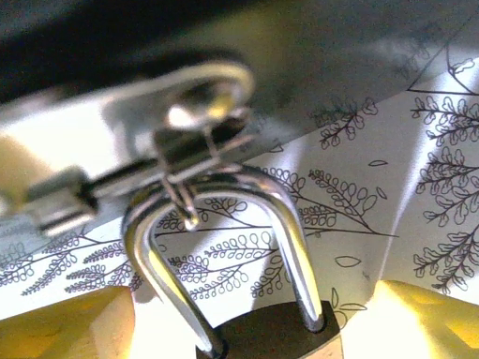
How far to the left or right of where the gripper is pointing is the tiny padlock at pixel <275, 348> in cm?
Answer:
Right by 0.5 cm
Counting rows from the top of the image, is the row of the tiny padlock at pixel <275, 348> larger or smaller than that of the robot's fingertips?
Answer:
Larger
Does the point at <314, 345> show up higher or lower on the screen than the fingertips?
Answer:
Lower
